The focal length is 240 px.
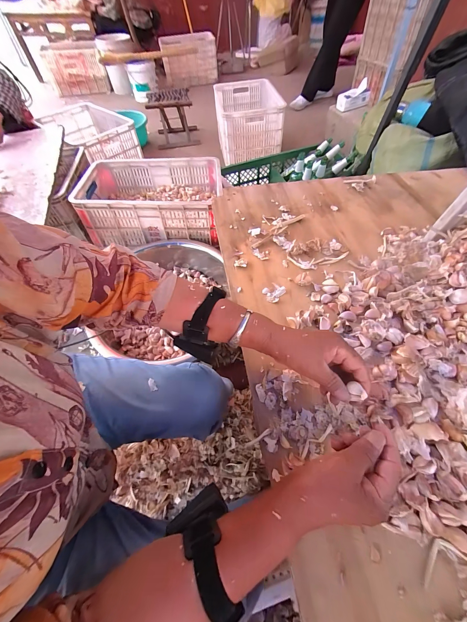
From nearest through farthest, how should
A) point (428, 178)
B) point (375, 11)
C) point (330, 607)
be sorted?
point (330, 607) < point (428, 178) < point (375, 11)

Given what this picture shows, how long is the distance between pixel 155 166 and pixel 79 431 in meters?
1.045

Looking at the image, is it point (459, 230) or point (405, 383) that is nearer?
point (405, 383)

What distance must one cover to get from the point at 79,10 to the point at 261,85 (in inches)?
59.89

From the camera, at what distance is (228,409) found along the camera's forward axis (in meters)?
0.706

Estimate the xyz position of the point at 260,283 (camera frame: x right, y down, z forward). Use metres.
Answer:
(0.054, -0.054, 0.483)

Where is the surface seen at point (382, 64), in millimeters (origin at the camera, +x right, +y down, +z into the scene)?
(886, -1468, 1443)

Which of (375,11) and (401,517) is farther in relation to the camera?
(375,11)

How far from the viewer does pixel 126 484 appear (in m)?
0.611

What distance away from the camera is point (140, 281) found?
0.308m

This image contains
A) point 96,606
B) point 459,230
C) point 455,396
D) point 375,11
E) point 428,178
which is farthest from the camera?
point 375,11

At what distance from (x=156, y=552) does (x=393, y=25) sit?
7.719 ft

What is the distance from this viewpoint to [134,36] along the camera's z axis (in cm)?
181.0

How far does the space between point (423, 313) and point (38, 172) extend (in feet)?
4.047

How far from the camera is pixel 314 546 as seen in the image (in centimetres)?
28.0

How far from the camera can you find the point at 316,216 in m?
0.603

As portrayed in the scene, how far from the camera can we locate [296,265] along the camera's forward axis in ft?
1.675

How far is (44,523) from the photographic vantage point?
0.203 metres

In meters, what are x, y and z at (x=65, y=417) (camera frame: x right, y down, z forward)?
(-0.169, 0.108, 0.244)

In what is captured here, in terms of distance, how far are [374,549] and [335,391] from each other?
17.7 centimetres

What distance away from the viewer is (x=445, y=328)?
0.422 m

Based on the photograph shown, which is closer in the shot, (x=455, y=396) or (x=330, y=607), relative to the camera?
(x=330, y=607)

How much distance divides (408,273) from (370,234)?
0.147 metres
